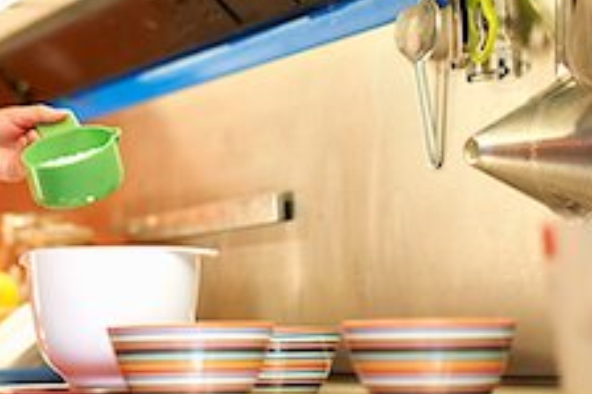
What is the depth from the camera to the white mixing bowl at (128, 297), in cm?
143.1
